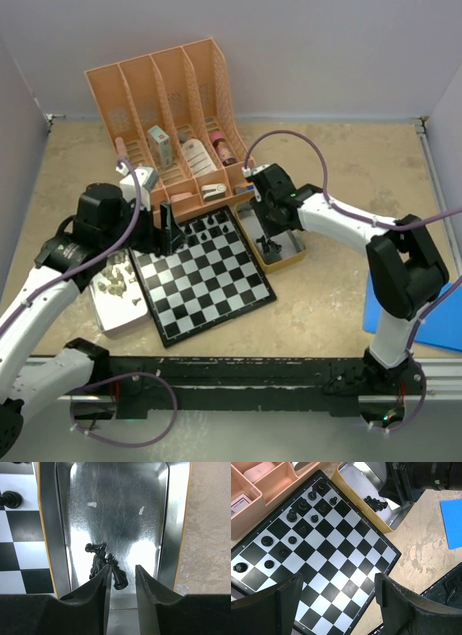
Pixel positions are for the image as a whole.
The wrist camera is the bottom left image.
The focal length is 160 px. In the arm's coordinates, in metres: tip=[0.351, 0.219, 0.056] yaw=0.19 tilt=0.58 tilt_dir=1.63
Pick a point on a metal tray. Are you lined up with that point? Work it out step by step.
Metal tray: at (175, 516)
Where the gripper would land: (120, 552)
Error right in the image ≈ 0.054 m
Error up in the image ≈ 0.045 m
Image right, in the arm's axes = (cos(yaw), sin(yaw)) = (cos(0.19), sin(0.19)) = (0.982, 0.189)
Image up, in the arm's axes = (-sin(yaw), cos(yaw)) = (-0.189, 0.982)
Move = error right × image right + error up × image up = 0.054 × (0.982, 0.189) + 0.045 × (-0.189, 0.982) = (0.045, 0.054) m
Target = tip + move = (0.351, 0.219) + (0.045, 0.054) = (0.396, 0.273) m
Distance to move = √(0.045² + 0.054²) = 0.070 m
Lined up (within 0.02 m)? 0.070 ≥ 0.02, so no
